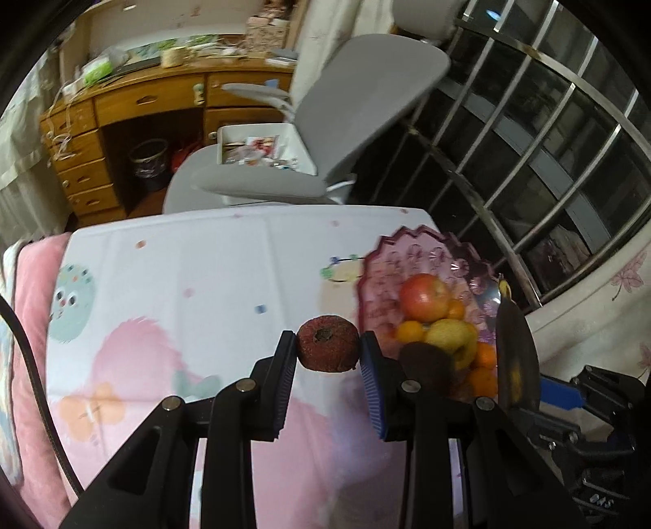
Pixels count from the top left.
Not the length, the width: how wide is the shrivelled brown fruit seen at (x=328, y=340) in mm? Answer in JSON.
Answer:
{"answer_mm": 28}
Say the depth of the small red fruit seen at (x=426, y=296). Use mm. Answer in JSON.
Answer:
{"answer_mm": 278}
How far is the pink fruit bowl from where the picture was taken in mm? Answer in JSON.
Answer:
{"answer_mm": 322}
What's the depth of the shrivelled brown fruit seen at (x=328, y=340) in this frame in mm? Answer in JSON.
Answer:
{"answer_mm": 113}
